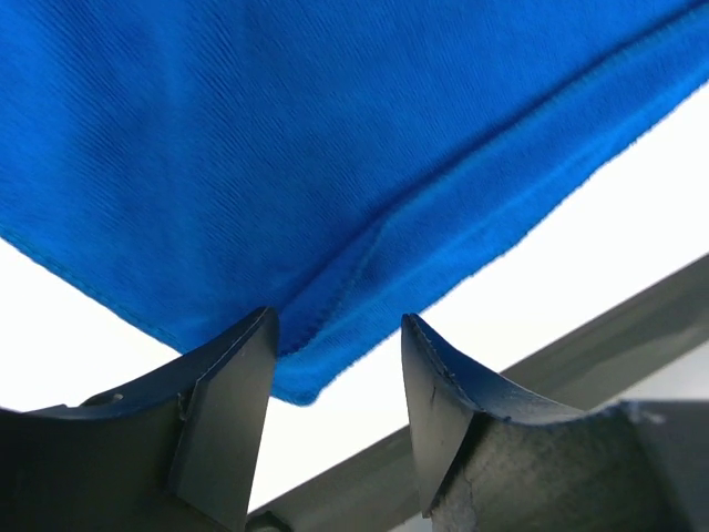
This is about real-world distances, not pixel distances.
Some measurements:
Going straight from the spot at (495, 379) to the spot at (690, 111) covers 20.3 cm.
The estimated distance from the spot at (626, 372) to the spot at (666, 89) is 25.7 cm.
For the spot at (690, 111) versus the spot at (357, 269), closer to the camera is the spot at (357, 269).
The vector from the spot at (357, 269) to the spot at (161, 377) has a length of 8.9 cm.
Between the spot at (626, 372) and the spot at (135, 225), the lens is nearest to the spot at (135, 225).
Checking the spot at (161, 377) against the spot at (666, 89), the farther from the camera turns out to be the spot at (666, 89).
